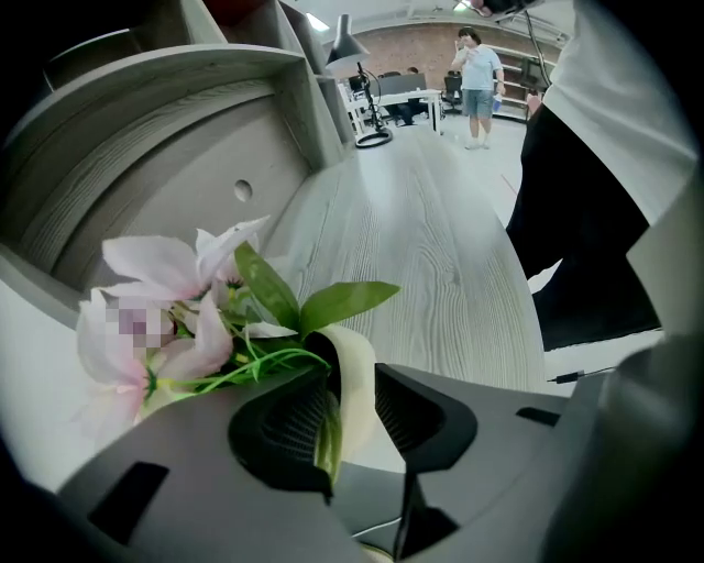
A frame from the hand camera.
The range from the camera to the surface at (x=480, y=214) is twenty-three centimetres.
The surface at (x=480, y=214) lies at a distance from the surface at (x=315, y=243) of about thirty centimetres.
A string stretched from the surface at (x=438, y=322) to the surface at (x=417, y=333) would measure three centimetres.
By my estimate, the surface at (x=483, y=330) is fifteen centimetres from the camera.
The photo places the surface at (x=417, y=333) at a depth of eighteen centimetres.
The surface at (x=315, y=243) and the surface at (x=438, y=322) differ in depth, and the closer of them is the surface at (x=438, y=322).
